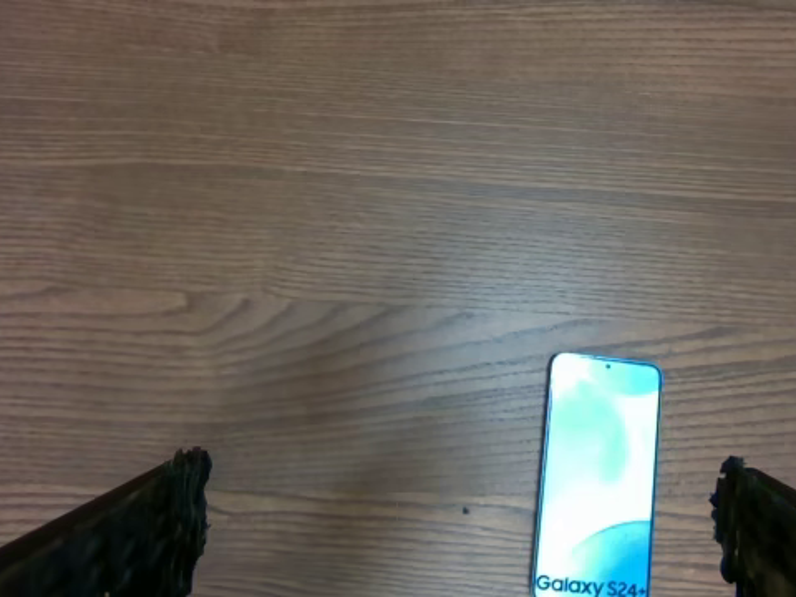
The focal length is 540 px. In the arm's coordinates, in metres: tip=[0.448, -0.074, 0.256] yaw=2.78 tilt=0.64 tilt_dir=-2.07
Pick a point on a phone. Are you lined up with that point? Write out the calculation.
Phone: pixel (596, 481)
Spot straight below the gripper: (421, 421)
Gap right in the picture ≈ 0.112 m
Gap up in the picture ≈ -0.037 m
Picture right, in the arm's axes = (cos(yaw), sin(yaw)) = (cos(2.78), sin(2.78)) = (-0.935, 0.354)
Picture up, in the arm's axes = (-sin(yaw), cos(yaw)) = (-0.354, -0.935)
Move = gap right * picture right + gap up * picture up = 0.112 * (-0.935, 0.354) + (-0.037) * (-0.354, -0.935) = (-0.092, 0.074) m
Goal = tip + move = (0.448, -0.074) + (-0.092, 0.074) = (0.356, 0.000) m
Length of the move = sqrt((-0.092)^2 + 0.074^2) = 0.118 m
Lined up (within 0.02 m)? 0.118 >= 0.02, so no
